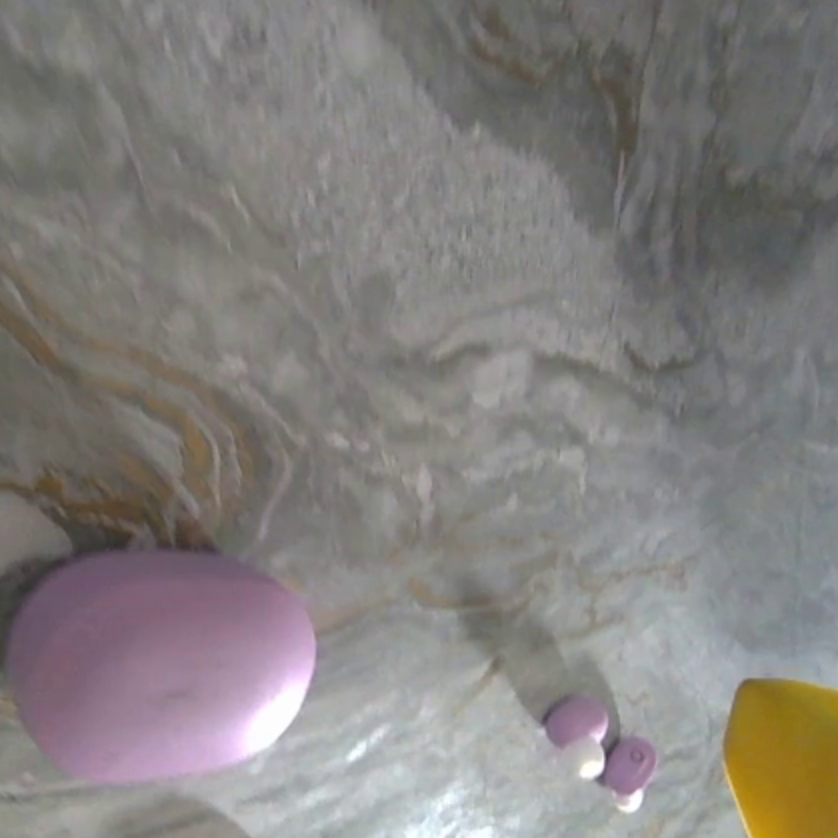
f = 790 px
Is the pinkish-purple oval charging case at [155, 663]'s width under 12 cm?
yes
